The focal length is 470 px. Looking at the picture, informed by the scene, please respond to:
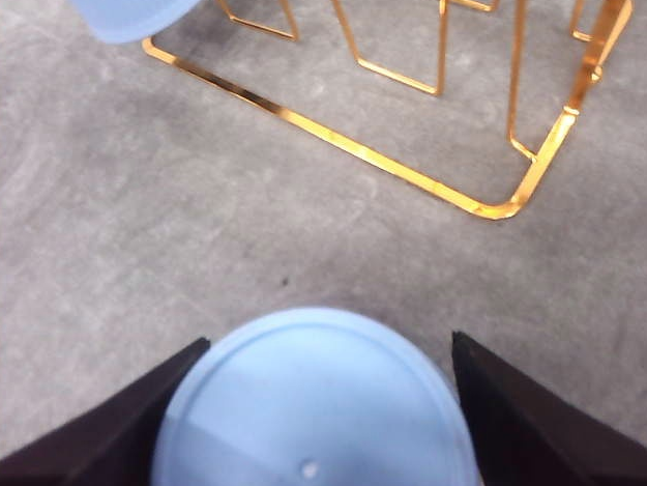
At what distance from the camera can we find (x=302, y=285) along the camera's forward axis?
20.7 cm

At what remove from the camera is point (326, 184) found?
0.22m

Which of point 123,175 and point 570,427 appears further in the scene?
point 123,175

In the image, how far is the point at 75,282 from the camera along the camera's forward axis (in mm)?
234

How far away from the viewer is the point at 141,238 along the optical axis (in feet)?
0.77

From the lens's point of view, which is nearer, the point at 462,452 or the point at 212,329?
the point at 462,452

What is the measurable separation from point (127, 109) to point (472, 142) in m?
0.19

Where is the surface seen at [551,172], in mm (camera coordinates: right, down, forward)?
(97, -30, 198)

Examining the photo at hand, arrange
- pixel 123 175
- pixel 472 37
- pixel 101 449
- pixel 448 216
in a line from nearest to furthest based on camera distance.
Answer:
pixel 101 449 → pixel 448 216 → pixel 472 37 → pixel 123 175

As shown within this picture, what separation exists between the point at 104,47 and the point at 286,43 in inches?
4.55

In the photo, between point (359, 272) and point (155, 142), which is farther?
point (155, 142)

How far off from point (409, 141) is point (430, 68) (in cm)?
4.0

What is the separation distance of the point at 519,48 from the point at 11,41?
1.008 ft

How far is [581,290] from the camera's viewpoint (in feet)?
0.60

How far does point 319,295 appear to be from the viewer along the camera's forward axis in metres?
0.20

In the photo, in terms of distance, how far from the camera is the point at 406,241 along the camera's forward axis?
0.666 ft

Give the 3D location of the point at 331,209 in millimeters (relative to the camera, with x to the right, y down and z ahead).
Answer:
(4, -15, 216)

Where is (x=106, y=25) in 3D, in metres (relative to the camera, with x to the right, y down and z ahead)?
(-0.097, -0.097, 0.210)

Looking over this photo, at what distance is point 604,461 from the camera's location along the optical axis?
6.9 cm

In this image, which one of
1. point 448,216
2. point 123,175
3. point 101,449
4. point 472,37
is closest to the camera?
point 101,449

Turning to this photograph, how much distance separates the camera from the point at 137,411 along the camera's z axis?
0.09 metres

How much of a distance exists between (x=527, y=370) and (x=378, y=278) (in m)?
0.07
